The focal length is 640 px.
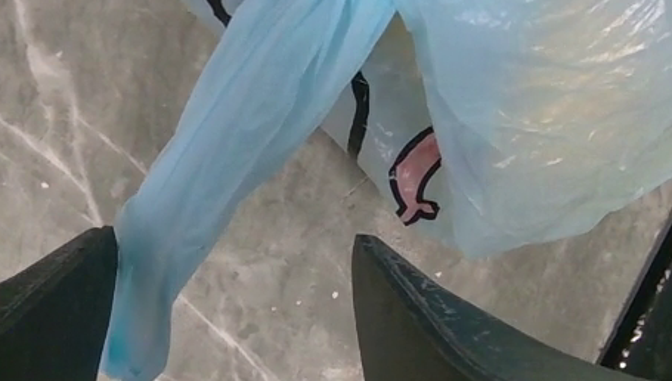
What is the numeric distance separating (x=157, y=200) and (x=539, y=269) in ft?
0.626

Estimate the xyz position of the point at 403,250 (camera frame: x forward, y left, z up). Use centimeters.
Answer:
(27.2, -2.7, -2.5)

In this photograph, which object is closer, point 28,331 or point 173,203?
point 28,331

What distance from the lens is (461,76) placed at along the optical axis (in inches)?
6.38

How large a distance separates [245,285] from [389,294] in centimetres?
16.1

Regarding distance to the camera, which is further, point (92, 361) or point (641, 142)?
point (641, 142)

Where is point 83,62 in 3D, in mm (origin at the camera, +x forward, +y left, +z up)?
(239, 99, 50)

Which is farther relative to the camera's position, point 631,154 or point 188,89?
point 188,89

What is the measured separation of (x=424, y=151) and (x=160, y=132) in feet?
0.348

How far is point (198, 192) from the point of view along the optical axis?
144 mm

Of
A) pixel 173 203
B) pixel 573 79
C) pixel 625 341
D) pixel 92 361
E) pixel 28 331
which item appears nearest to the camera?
pixel 28 331

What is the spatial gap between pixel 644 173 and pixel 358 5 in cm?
10.0

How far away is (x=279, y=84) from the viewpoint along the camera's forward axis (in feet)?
0.471

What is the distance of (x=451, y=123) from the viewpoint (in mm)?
173

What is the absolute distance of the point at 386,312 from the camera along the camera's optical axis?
11.2cm

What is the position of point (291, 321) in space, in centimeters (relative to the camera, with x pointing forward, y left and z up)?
(26.7, 1.9, -5.4)

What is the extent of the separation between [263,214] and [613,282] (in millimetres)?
154

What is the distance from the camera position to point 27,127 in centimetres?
23.8

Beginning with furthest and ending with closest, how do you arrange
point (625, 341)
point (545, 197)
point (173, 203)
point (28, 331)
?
1. point (625, 341)
2. point (545, 197)
3. point (173, 203)
4. point (28, 331)

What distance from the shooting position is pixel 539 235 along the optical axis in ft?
0.658

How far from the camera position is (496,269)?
11.01 inches

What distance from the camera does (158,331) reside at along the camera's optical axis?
0.514 feet
